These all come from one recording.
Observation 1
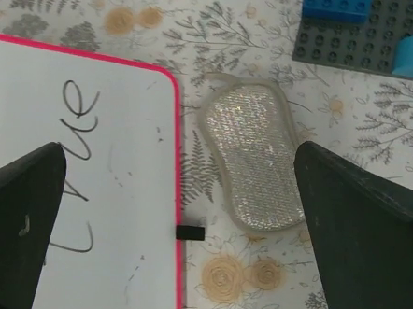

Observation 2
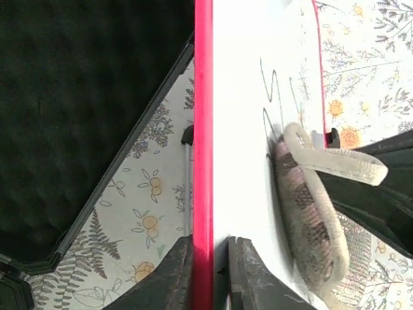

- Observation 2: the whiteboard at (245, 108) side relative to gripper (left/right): Right.
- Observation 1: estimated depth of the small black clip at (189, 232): 38.1 centimeters.
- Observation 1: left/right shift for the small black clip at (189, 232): Right by 0.9 centimeters.
